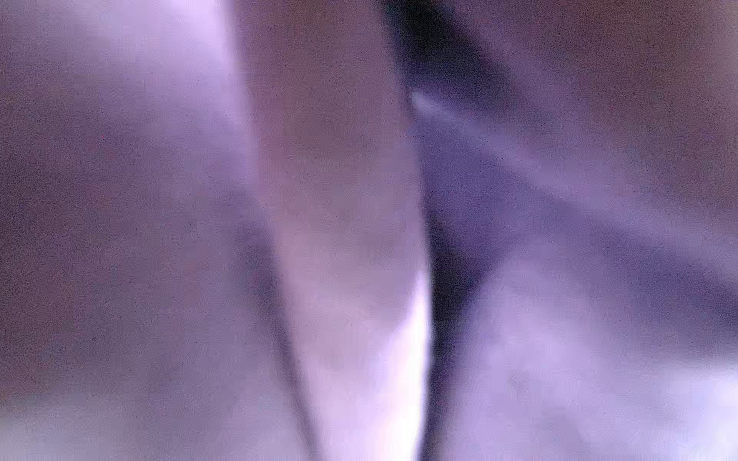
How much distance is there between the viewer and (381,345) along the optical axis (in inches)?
2.31

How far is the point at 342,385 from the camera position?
5.8 cm
